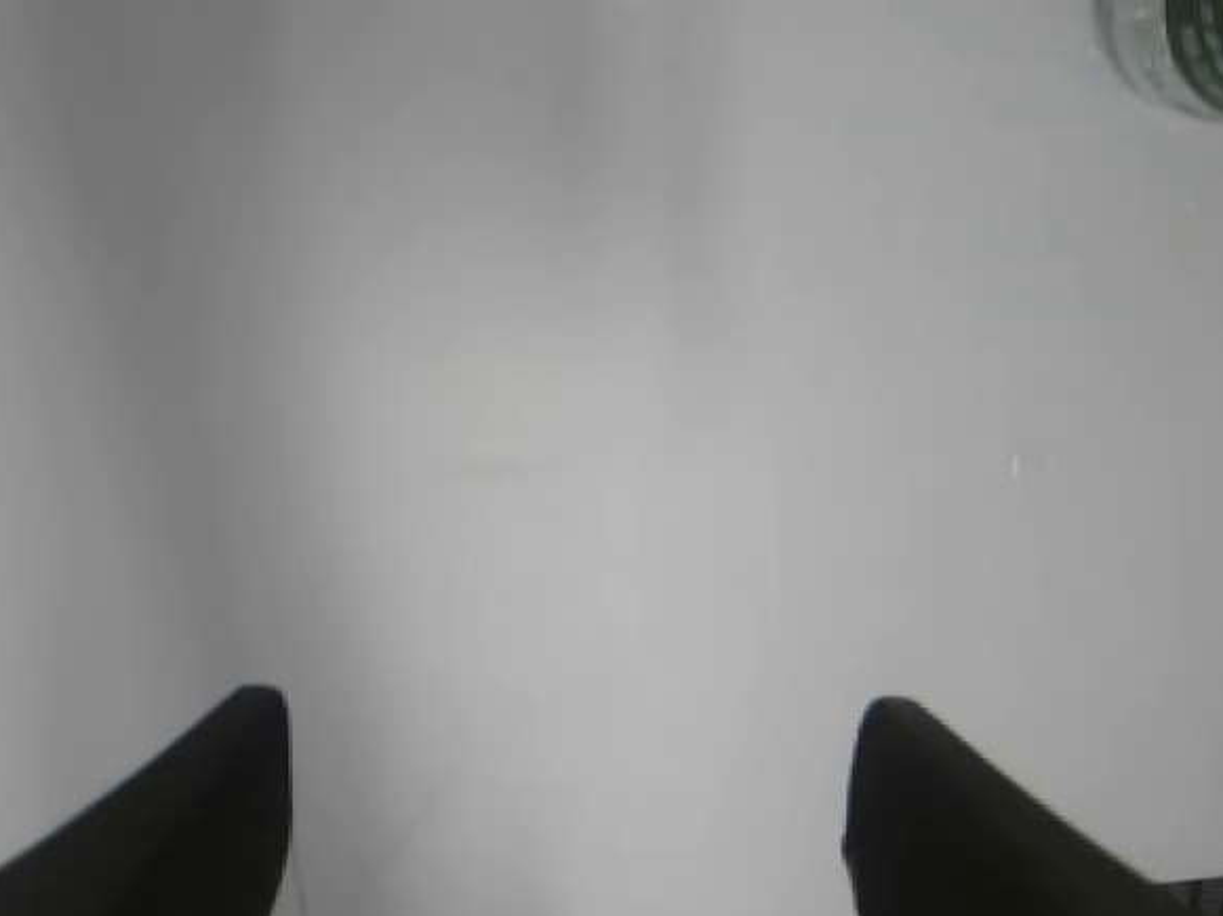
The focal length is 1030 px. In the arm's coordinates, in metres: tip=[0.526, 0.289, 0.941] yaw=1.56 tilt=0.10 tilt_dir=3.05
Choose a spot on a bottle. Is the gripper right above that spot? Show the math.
Bottle: at (1173, 47)
Spot straight below the gripper: (571, 442)
Gap right in the image ~ 0.135 m
Gap up in the image ~ 0.096 m
Image right, in the arm's axes = (cos(yaw), sin(yaw)) = (cos(1.56), sin(1.56)) = (0.011, 1.000)
Image up, in the arm's axes = (-sin(yaw), cos(yaw)) = (-1.000, 0.011)
Move = gap right * image right + gap up * image up = 0.135 * (0.011, 1.000) + 0.096 * (-1.000, 0.011) = (-0.095, 0.136) m
Goal = tip + move = (0.526, 0.289) + (-0.095, 0.136) = (0.431, 0.425) m
Length of the move = sqrt((-0.095)**2 + 0.136**2) = 0.166 m
Lined up (within 0.02 m)? 0.166 >= 0.02, so no
